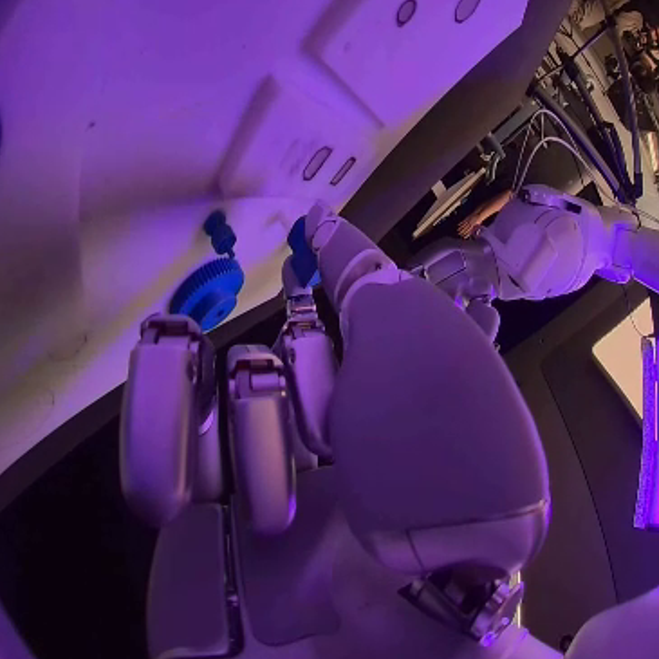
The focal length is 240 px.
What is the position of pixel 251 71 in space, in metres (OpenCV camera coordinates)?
(-0.030, -0.074, 0.067)

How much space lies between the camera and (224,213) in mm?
127

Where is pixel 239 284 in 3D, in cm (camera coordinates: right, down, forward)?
(-7.1, -2.8, 18.3)

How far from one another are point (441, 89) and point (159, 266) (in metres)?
0.229

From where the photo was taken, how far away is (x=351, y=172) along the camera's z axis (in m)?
0.181

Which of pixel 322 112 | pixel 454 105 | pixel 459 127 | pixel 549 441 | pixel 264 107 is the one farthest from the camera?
pixel 549 441

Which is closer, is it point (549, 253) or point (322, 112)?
point (322, 112)

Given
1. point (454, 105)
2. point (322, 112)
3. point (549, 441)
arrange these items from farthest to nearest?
1. point (549, 441)
2. point (454, 105)
3. point (322, 112)

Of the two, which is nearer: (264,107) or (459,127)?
(264,107)

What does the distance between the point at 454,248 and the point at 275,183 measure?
0.574 ft

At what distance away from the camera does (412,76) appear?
0.114 metres

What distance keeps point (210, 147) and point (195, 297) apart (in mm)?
89

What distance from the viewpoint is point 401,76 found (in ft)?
0.359

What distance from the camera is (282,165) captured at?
11.9cm

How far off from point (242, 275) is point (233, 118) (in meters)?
0.111

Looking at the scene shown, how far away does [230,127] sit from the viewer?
8.2 centimetres

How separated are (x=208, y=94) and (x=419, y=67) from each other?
0.410 ft

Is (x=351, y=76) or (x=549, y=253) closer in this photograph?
(x=351, y=76)

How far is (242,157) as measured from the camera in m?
0.095

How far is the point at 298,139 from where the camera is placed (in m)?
0.110

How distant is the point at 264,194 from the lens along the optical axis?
0.129m

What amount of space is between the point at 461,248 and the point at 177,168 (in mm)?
231

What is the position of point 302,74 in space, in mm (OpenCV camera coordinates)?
(-14, -86, 81)
